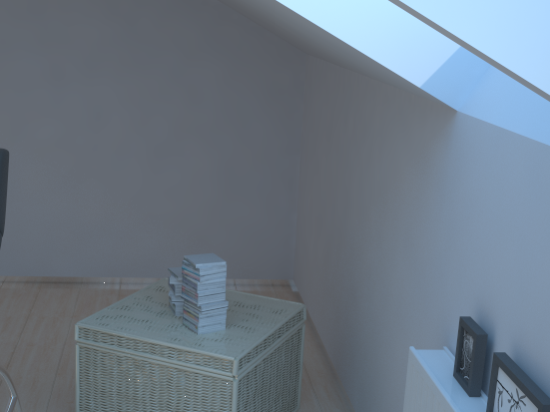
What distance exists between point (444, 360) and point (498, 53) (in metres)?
1.53

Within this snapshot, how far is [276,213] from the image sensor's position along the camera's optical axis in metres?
5.73

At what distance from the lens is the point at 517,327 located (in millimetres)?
2233

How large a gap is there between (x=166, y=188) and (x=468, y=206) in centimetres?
325

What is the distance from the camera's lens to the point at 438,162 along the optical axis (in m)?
2.90

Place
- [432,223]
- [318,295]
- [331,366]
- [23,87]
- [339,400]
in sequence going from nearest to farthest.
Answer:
1. [432,223]
2. [339,400]
3. [331,366]
4. [318,295]
5. [23,87]

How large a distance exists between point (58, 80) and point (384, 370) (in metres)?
2.94

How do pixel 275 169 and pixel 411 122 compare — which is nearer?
pixel 411 122

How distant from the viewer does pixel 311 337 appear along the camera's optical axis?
16.2 ft

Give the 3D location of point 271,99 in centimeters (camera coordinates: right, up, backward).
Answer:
(-3, 66, -556)

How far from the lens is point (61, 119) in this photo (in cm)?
543

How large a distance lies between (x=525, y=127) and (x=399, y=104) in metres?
1.15

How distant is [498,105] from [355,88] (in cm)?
169

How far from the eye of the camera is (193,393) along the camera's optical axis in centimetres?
340

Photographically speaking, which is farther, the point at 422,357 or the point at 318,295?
the point at 318,295

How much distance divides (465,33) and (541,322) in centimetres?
104

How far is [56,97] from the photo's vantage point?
539 centimetres

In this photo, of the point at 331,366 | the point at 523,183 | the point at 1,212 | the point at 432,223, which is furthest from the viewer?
the point at 331,366

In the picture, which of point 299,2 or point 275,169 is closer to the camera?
point 299,2

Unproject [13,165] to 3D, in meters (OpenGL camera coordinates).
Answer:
(-1.63, 0.26, -5.45)

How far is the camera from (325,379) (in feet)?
14.4

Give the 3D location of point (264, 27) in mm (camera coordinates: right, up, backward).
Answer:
(-68, 1058, -5317)

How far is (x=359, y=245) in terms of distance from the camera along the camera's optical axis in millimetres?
3966
